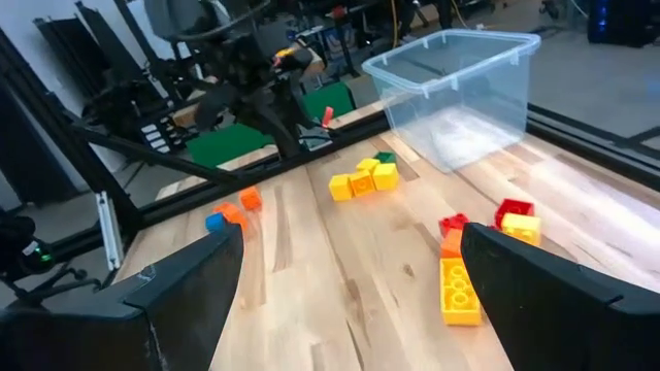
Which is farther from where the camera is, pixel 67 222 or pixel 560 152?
pixel 67 222

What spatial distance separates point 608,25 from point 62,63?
17.448 feet

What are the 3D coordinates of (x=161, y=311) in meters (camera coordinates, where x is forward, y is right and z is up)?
(0.062, -0.031, -0.024)

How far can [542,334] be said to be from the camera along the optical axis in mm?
74

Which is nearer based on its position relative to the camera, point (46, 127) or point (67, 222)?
point (46, 127)

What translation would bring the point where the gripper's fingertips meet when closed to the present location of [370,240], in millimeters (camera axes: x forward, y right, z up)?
(332, 45, -56)

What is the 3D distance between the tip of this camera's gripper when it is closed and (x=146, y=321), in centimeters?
6.7

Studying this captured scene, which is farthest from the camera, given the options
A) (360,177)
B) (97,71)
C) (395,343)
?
(97,71)

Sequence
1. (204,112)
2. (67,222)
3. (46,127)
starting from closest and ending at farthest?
1. (204,112)
2. (46,127)
3. (67,222)

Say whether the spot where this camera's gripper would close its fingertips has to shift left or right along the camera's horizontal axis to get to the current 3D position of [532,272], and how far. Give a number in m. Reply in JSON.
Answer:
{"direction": "right", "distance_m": 0.036}

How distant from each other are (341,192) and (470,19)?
17.398 ft

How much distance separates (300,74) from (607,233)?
405mm

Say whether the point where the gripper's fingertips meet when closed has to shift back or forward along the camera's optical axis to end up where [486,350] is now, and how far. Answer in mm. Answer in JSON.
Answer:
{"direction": "forward", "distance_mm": 172}

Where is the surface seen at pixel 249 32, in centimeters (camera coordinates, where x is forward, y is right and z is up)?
(39.7, -9.5, 18.0)

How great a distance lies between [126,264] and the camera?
60.4 centimetres

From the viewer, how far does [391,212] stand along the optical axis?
1.564 ft

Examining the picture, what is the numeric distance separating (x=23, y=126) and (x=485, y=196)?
4493 mm

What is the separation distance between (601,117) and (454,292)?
2.26m

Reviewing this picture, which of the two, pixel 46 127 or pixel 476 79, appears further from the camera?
pixel 46 127

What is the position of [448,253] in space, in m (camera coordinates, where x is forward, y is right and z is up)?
(0.345, 0.123, -0.071)

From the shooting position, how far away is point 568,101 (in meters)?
2.22

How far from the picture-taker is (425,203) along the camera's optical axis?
467mm

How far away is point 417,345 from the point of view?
12.00 inches

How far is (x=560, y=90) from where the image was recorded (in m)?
2.40

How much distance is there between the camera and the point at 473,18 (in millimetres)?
4835

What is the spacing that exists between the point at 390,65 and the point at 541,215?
38.5 cm

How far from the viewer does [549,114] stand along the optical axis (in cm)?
216.9
